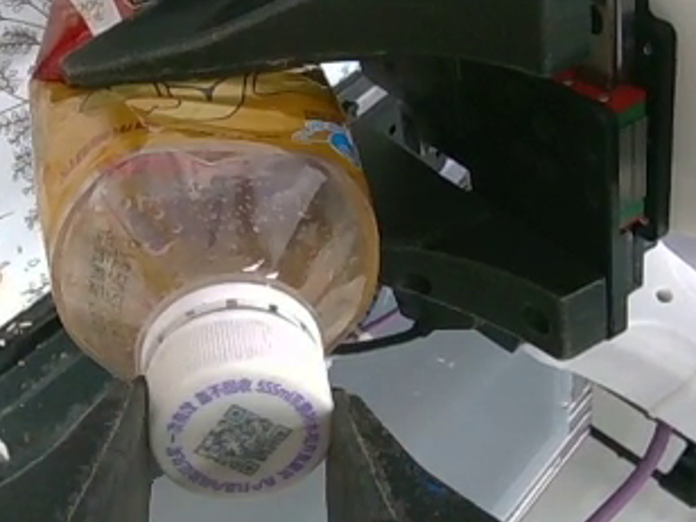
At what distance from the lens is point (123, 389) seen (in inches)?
5.35

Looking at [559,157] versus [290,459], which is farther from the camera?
[559,157]

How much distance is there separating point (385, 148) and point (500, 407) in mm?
583

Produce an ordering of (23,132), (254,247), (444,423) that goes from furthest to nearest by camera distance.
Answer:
(444,423) > (23,132) > (254,247)

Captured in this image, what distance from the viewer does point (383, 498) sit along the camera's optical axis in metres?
0.095

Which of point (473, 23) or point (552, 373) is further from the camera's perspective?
point (552, 373)

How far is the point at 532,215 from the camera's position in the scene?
21.0 cm

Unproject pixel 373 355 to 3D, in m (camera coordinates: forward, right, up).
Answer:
(0.596, 0.016, -0.064)

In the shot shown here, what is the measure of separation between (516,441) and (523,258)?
0.685 meters

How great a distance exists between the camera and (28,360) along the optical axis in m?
0.373

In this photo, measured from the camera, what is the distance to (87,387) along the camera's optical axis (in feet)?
1.321

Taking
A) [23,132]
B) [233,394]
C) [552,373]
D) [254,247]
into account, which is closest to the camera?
[233,394]

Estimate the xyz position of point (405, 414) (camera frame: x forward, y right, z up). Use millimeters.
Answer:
(657, 41, -113)

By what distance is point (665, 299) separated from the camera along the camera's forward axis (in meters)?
0.389

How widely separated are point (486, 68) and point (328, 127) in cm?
4.0

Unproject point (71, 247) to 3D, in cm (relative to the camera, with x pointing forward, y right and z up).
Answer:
(16.5, -5.3, 0.3)

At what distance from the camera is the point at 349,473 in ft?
0.372

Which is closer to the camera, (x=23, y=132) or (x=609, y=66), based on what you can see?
(x=609, y=66)

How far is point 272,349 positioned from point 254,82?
0.082 meters

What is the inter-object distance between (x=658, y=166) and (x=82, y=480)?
133 millimetres

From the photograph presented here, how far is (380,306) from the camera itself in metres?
0.578

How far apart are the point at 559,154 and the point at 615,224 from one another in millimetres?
18

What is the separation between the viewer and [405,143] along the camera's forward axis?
257 millimetres
